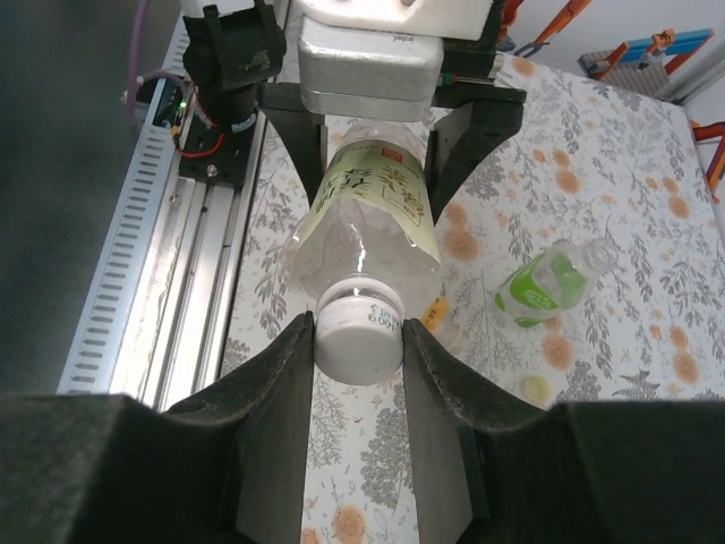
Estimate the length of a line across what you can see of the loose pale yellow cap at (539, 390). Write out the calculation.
Actual size ≈ 3.6 cm
Edges: (521, 384), (549, 394)
Apparent size = √((549 − 521)² + (394 − 384)²) = 30 px
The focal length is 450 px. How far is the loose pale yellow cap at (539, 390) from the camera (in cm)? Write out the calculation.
Depth = focal length × actual size / apparent size = 450 × 3.6 / 30 = 54.0 cm
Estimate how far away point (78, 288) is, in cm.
42.1
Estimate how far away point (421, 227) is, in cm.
18.6
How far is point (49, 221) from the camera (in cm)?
43.6
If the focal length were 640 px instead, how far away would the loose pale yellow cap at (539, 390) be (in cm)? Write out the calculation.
Depth = focal length × actual size / apparent size = 640 × 3.6 / 30 = 76.8 cm
